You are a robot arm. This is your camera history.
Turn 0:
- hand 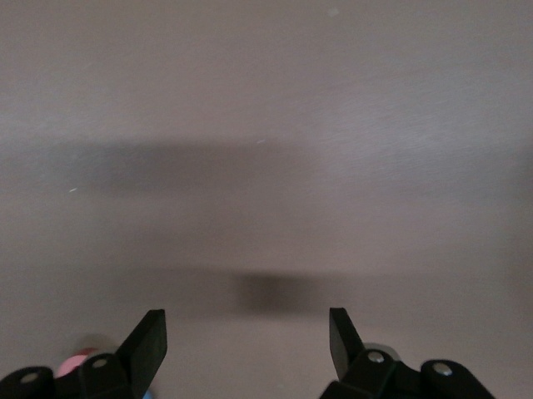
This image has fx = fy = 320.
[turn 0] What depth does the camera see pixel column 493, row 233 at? Roughly 0.19 metres.
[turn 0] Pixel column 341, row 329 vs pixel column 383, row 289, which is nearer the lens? Pretty sure it's pixel column 341, row 329.
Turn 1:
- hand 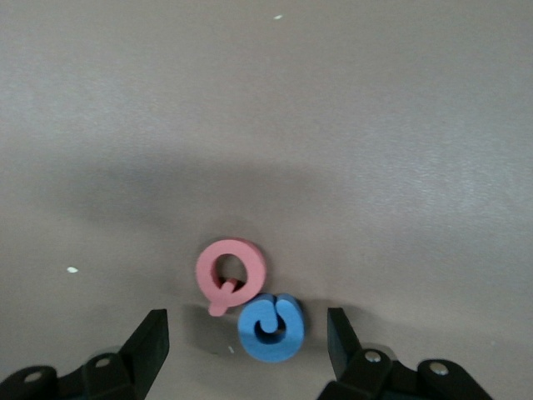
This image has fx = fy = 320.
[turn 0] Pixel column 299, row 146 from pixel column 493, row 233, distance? Looks like 0.13 metres.
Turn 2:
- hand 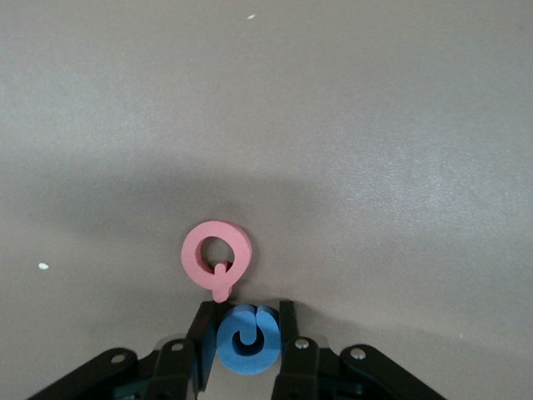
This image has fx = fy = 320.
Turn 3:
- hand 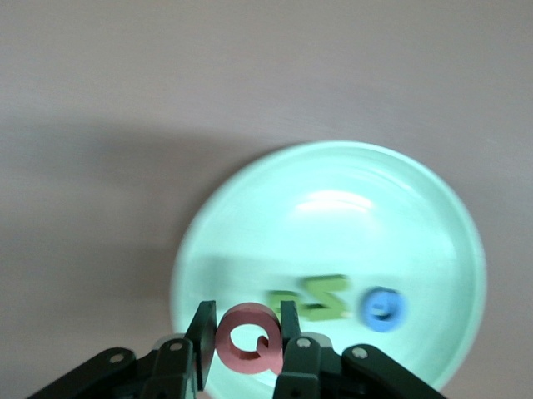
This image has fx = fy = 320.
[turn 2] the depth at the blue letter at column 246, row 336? The camera is 0.14 metres from the blue letter at column 246, row 336.
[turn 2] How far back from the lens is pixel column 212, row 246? Around 0.16 metres.
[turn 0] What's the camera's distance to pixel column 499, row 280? The camera is 0.20 metres from pixel column 499, row 280.
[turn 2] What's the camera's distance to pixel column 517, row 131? I'd say 0.15 metres.
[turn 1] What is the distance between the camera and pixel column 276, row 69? The depth is 0.15 metres.
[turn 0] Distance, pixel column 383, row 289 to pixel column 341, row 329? ~0.08 metres
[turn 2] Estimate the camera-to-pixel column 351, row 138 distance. About 0.15 metres.
